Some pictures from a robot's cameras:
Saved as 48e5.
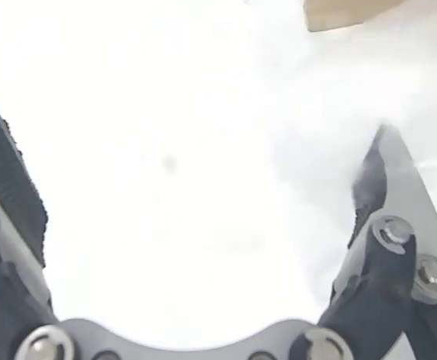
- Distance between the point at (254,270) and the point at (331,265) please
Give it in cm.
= 7.3
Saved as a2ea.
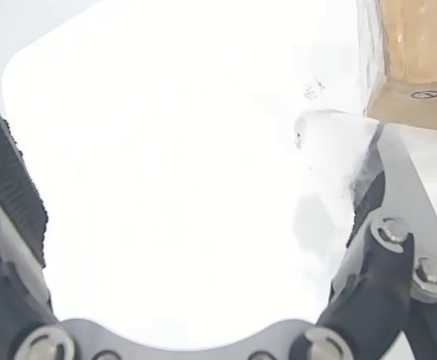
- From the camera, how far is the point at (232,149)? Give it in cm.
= 43.3
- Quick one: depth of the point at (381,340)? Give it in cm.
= 7.8
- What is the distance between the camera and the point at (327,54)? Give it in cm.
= 41.5
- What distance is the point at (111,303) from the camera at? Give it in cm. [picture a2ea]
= 44.9
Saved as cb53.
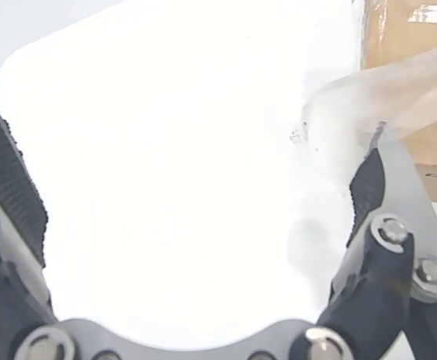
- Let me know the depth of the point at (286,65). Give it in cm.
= 42.8
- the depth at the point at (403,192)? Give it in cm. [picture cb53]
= 10.8
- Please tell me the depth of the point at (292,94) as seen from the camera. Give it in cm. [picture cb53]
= 42.0
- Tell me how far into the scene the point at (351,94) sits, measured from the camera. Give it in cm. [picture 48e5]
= 35.5
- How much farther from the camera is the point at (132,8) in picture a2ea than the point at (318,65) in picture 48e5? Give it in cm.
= 13.7
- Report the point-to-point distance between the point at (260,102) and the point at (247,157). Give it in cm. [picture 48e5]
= 5.7
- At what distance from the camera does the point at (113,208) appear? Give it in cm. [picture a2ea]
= 46.5
